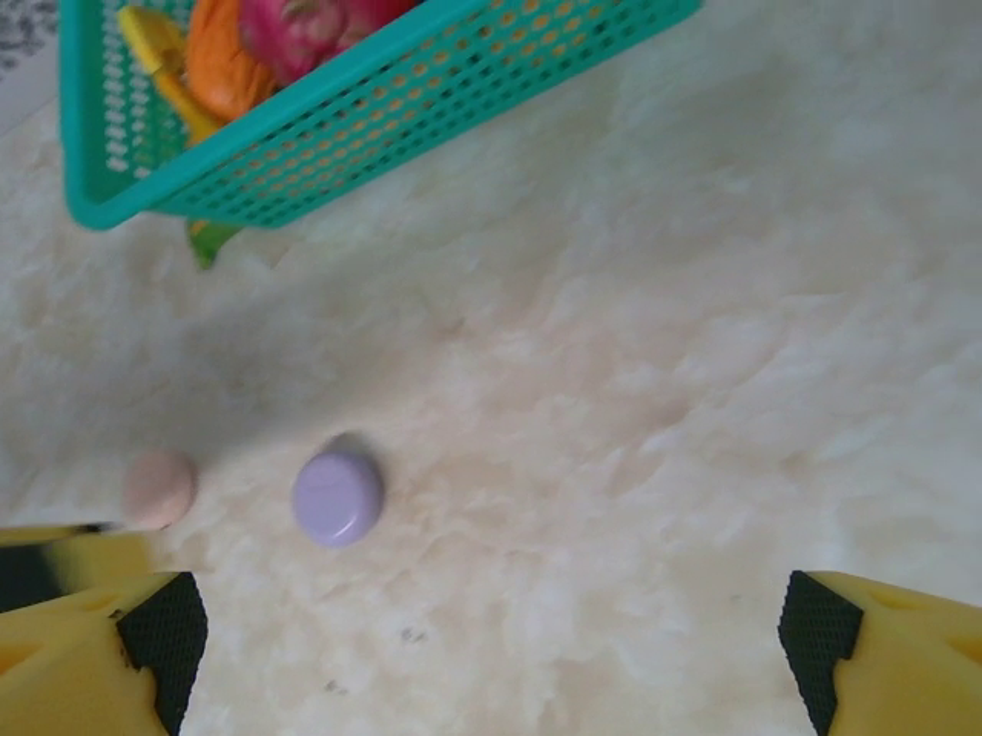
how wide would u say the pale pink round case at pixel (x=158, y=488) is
I'd estimate 1.9 inches.
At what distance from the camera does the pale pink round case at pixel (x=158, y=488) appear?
Its depth is about 14.1 inches.
